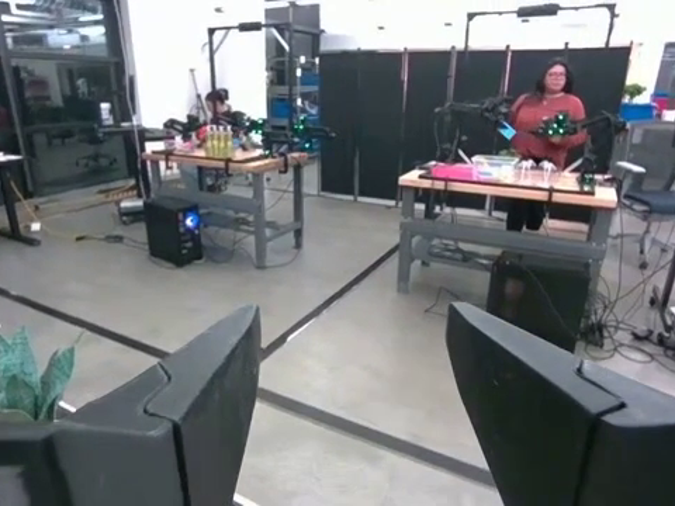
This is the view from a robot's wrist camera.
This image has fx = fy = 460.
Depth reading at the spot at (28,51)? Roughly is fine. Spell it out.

Fourteen feet.

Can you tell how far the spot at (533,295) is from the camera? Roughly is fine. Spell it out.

Eight feet.

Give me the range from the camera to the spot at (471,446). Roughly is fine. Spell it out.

Six feet.

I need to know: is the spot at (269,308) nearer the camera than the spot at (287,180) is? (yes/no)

Yes.

